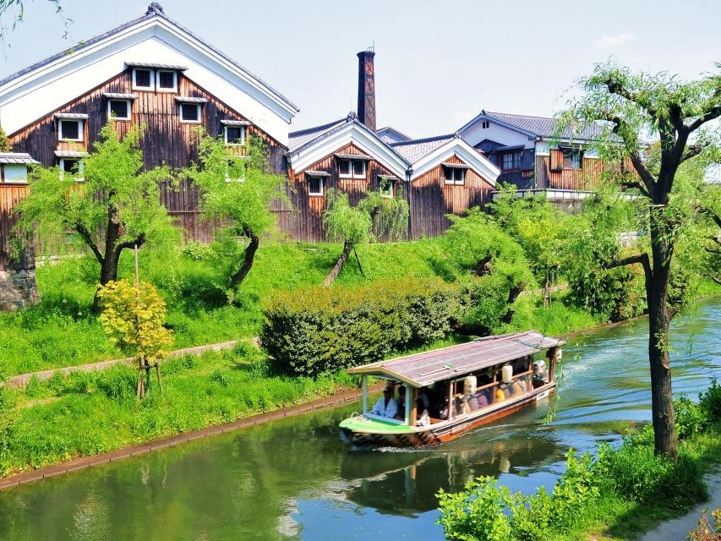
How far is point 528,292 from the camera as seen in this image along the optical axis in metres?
31.0

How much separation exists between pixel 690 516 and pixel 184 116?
22.3 m

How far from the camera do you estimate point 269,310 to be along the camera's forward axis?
20.2 metres

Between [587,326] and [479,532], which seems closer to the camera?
[479,532]

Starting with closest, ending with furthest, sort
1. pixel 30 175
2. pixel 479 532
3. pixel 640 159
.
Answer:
1. pixel 479 532
2. pixel 640 159
3. pixel 30 175

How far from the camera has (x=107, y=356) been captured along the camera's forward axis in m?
19.2

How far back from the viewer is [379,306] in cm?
2198

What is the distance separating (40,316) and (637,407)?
1655cm

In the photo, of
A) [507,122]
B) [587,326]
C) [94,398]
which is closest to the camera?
[94,398]

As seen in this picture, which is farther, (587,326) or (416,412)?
(587,326)

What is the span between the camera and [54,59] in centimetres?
2400

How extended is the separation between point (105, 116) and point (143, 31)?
11.0 ft

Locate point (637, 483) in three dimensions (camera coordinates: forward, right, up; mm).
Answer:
(11320, 4408, -3393)

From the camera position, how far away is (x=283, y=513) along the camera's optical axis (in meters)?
13.4

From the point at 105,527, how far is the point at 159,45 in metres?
18.8

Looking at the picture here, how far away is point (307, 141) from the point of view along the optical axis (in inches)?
1228

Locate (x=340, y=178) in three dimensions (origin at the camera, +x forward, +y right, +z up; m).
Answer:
(30.94, -0.88, 3.98)

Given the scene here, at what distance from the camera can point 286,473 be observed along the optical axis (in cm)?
1544

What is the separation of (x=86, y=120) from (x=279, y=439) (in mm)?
14492

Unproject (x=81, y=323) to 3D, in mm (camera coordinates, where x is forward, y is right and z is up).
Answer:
(20078, -7866, -1490)

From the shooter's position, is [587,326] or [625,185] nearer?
[625,185]

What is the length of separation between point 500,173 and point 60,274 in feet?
76.3

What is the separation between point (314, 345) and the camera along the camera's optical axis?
787 inches
